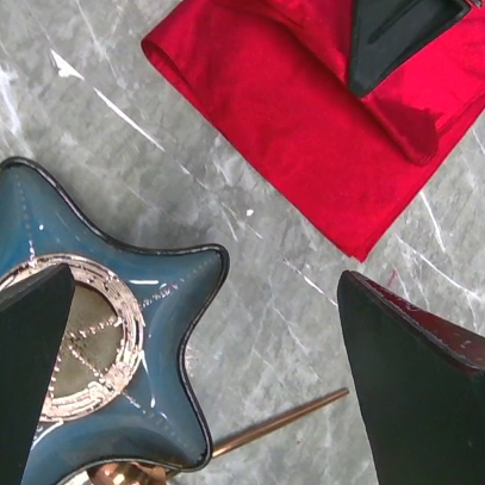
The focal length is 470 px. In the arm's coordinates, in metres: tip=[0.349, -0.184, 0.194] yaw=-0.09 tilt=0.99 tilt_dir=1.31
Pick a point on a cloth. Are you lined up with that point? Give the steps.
Cloth: at (253, 48)
Going straight down, the gripper lands at: (151, 269)
Gap right in the picture: about 0.072 m
Gap up in the picture: about 0.163 m
Picture right, in the arm's axes = (cos(yaw), sin(yaw)) = (cos(-0.09), sin(-0.09)) = (0.996, -0.090)
Picture up, in the arm's axes = (-sin(yaw), cos(yaw)) = (0.090, 0.996)
Move = gap right * picture right + gap up * picture up = 0.072 * (0.996, -0.090) + 0.163 * (0.090, 0.996) = (0.086, 0.156) m
Goal = tip + move = (0.349, -0.184) + (0.086, 0.156) = (0.435, -0.028) m
Length of the move = sqrt(0.086^2 + 0.156^2) = 0.178 m
Lined up (within 0.02 m)? 0.178 >= 0.02, so no
